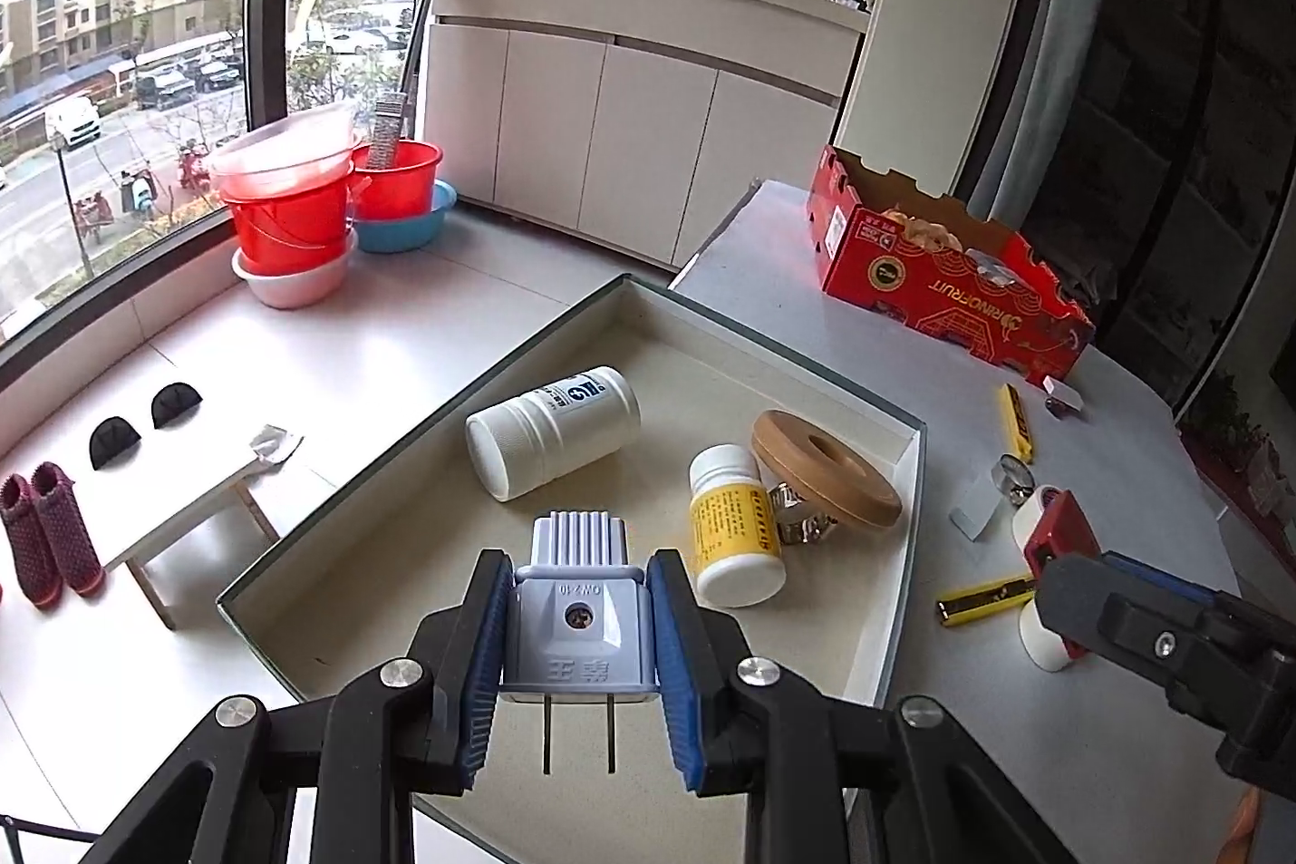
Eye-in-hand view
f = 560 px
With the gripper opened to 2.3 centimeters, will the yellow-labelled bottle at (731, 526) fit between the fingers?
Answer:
No
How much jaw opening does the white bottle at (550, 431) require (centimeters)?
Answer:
3.8
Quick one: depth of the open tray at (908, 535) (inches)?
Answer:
8.6
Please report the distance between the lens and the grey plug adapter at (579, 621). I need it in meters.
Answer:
0.106
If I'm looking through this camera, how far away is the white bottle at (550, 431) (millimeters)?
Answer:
226
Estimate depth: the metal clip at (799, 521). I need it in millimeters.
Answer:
238
